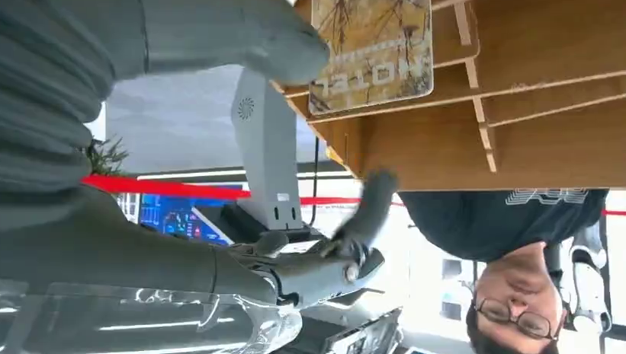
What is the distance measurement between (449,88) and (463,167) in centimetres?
8.0

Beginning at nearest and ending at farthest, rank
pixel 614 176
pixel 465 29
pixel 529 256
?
pixel 465 29 → pixel 614 176 → pixel 529 256

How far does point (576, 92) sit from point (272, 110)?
1.225 meters

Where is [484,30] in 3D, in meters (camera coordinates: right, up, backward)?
(0.079, 0.068, -0.152)

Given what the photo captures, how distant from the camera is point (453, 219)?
72.2 centimetres

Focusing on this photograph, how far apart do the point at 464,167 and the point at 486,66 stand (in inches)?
3.37

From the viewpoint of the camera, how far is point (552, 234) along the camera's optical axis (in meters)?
0.767

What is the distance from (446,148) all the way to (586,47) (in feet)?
0.344

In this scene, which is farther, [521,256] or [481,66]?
[521,256]

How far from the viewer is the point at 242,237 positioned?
45.74 inches

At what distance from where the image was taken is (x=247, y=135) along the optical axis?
1.343m

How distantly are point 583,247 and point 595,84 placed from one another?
64.71 inches

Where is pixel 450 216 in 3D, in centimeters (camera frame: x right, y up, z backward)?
(29.9, -8.7, -71.9)

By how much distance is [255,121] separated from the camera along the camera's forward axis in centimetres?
131.8

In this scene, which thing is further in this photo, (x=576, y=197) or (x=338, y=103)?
(x=576, y=197)

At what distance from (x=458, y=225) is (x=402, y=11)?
69.0cm

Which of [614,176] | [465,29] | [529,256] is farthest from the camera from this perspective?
[529,256]

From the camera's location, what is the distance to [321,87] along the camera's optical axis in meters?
0.141

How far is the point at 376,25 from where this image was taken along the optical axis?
0.428ft

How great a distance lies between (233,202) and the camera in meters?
1.378

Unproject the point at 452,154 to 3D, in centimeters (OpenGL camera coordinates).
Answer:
(9.5, 1.5, -22.5)

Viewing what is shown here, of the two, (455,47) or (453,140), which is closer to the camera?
(455,47)

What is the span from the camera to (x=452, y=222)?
723 millimetres
